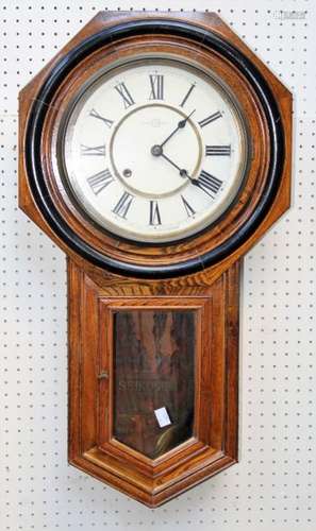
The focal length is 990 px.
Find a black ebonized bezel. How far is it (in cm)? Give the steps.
Pixel: (45, 106)
Edges: (30, 185), (277, 106)
Span in the image = √((277 − 30)² + (185 − 106)²) = 259 px
Real span ≈ 36.6 cm
Distance = focal length × real span ÷ span in the image = 990 × 36.6 ÷ 259 = 139.9 cm
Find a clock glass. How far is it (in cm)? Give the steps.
Pixel: (154, 150)
Edges: (61, 160), (246, 139)
Span in the image = √((246 − 61)² + (160 − 139)²) = 186 px
Real span ≈ 27.0 cm
Distance = focal length × real span ÷ span in the image = 990 × 27.0 ÷ 186 = 143.7 cm
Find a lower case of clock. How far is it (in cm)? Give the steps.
Pixel: (153, 381)
Edges: (149, 284), (155, 504)
Span in the image = √((155 − 149)² + (504 − 284)²) = 220 px
Real span ≈ 32.4 cm
Distance = focal length × real span ÷ span in the image = 990 × 32.4 ÷ 220 = 145.8 cm
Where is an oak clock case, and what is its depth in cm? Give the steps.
Pixel: (155, 233)
Edges: (151, 504), (155, 16)
Span in the image = √((155 − 151)² + (504 − 16)²) = 488 px
Real span ≈ 70.8 cm
Distance = focal length × real span ÷ span in the image = 990 × 70.8 ÷ 488 = 143.6 cm
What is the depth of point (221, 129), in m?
1.435
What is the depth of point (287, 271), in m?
1.631
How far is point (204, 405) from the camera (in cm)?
144.9
